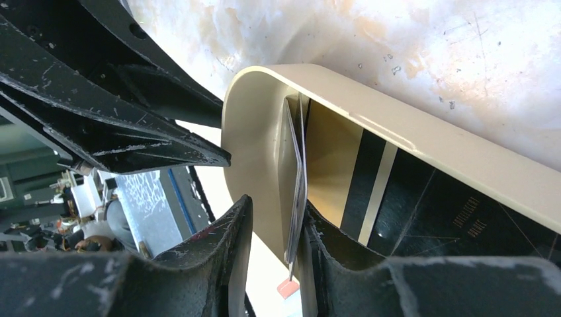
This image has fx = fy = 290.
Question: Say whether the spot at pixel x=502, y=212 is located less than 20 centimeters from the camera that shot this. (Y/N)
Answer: Y

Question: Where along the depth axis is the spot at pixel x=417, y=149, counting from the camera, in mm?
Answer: 84 millimeters, roughly.

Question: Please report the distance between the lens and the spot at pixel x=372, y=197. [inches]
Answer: Estimated at 5.6 inches.

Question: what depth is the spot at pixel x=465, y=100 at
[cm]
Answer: Depth: 11.0 centimeters.

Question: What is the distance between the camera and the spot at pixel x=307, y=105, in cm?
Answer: Approximately 16.0 centimeters.

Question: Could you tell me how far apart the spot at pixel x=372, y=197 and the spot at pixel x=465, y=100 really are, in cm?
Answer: Close to 5.9 centimeters.

